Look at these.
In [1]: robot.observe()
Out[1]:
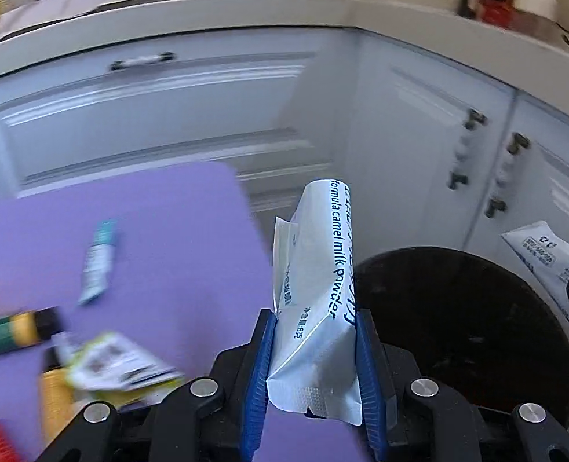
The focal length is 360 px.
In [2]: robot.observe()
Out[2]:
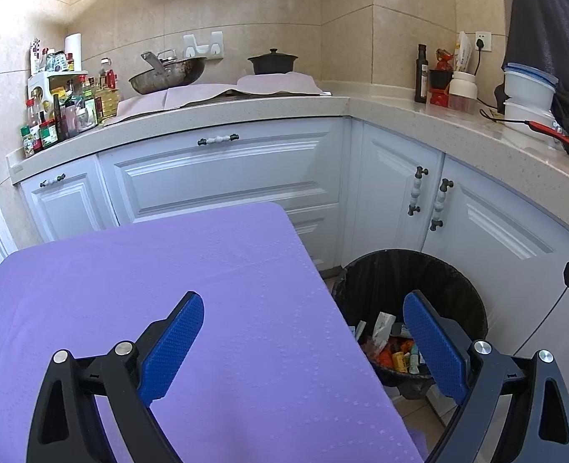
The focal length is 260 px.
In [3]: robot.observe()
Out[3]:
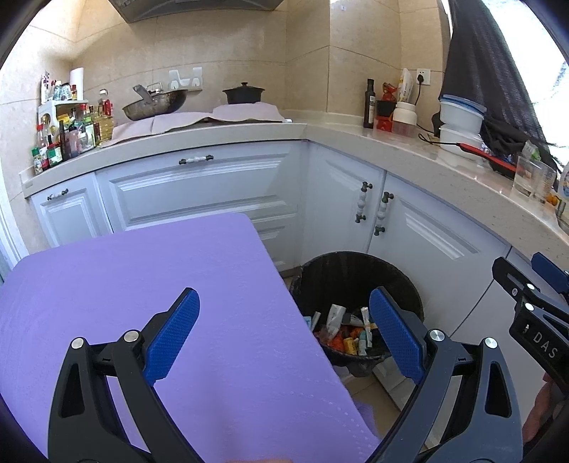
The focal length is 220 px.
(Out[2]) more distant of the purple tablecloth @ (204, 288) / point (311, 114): Point (311, 114)
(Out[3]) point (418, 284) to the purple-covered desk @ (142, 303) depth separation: 6.8 in
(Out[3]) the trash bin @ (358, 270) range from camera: 19.5 in
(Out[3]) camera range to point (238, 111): 28.7 in
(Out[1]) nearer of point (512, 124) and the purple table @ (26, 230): The purple table @ (26, 230)
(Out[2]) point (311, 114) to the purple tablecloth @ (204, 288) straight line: 23.3 in
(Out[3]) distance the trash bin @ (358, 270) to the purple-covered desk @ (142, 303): 17.7 in
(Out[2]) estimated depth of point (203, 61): 30.1 in
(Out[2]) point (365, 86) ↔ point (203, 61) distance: 23.7 in
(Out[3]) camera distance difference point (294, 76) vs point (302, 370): 31.0 in
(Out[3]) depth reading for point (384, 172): 18.8 in
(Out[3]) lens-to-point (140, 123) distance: 25.5 in
